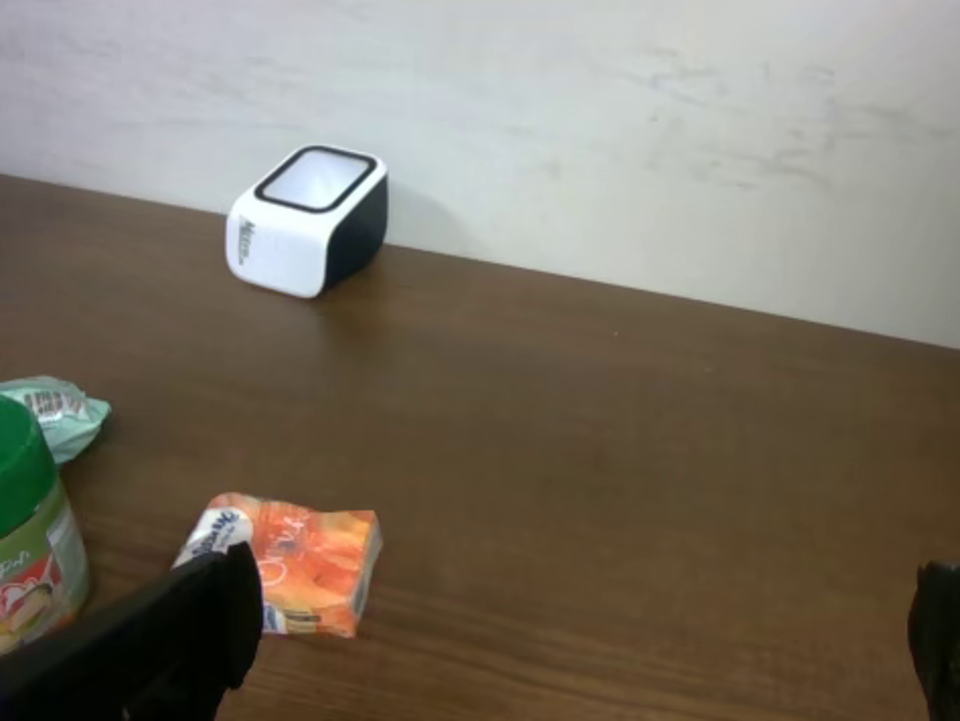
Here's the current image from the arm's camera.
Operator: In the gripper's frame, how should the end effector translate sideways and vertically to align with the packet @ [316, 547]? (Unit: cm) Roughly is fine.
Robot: left: 11 cm and down: 12 cm
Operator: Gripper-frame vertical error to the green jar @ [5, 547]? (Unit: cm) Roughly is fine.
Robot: down: 8 cm
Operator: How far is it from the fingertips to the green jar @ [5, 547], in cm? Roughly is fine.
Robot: 22 cm
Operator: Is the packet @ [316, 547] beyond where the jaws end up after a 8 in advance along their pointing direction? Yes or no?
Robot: no
